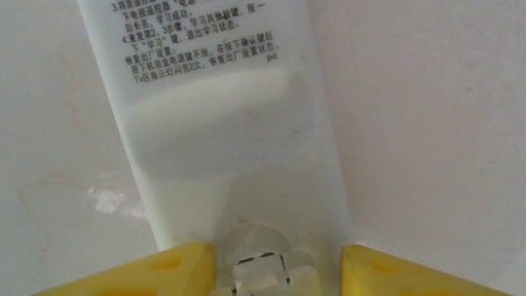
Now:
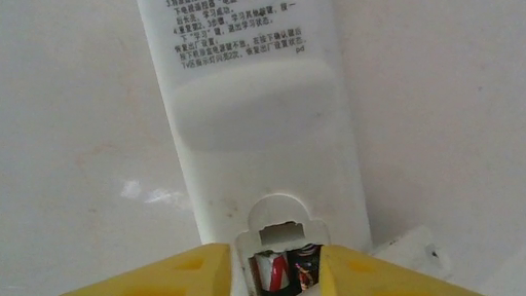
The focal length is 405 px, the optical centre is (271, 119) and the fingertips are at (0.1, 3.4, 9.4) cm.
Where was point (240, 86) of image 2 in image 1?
[205, 102]
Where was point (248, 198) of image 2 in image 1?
[219, 230]
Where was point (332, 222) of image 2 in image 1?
[316, 251]
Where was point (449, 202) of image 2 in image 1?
[440, 216]
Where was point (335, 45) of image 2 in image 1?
[312, 51]
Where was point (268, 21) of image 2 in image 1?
[234, 25]
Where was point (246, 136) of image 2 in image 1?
[213, 159]
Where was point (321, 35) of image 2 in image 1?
[295, 40]
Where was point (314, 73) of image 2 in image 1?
[290, 83]
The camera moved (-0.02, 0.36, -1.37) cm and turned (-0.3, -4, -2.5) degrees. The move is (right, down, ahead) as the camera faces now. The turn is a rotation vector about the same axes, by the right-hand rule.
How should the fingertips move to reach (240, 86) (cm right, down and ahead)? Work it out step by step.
Match in image 1: (205, 102)
Lens distortion: small
With the camera's turn undone = (205, 102) rotated by (0.3, 4, 2.5) degrees = (235, 98)
Disparity in y = 98 − 86 = 12 px
Pixels from centre = 98 − 119 = -21 px
Depth = (focal length × move down − pixels from centre × move ahead) ÷ disparity = (405 × 0.36 − (-21) × (-1.37)) ÷ 12 = (145.8 − 28.77) ÷ 12 = 117.03 ÷ 12 = 9.8 cm
Right of the camera = (x − centre x) × depth ÷ focal length = (240 − 271) × 9.8 ÷ 405 = -0.8 cm
Down from the camera = (y − centre y) × depth ÷ focal length = (86 − 119) × 9.8 ÷ 405 = -0.8 cm
From the fingertips = (right, down, depth) − fingertips = (-0.8, -0.8, 9.8) − (0.1, 3.4, 9.4) = (-0.9, -4.2, 0.4) cm
Between the fingers? no
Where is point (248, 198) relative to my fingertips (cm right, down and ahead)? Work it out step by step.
Match in image 1: (219, 230)
Lens distortion: small
With the camera's turn undone = (219, 230) rotated by (0.3, 4, 2.5) degrees = (243, 225)
Disparity in y = 225 − 198 = 27 px
Pixels from centre = 225 − 119 = 106 px
Depth = (focal length × move down − pixels from centre × move ahead) ÷ disparity = (405 × 0.36 − 106 × (-1.37)) ÷ 27 = (145.8 − (-145.22)) ÷ 27 = 291.02 ÷ 27 = 10.8 cm
Right of the camera = (x − centre x) × depth ÷ focal length = (248 − 271) × 10.8 ÷ 405 = -0.6 cm
Down from the camera = (y − centre y) × depth ÷ focal length = (198 − 119) × 10.8 ÷ 405 = 2.1 cm
From the fingertips = (right, down, depth) − fingertips = (-0.6, 2.1, 10.8) − (0.1, 3.4, 9.4) = (-0.7, -1.3, 1.4) cm
Between the fingers? no
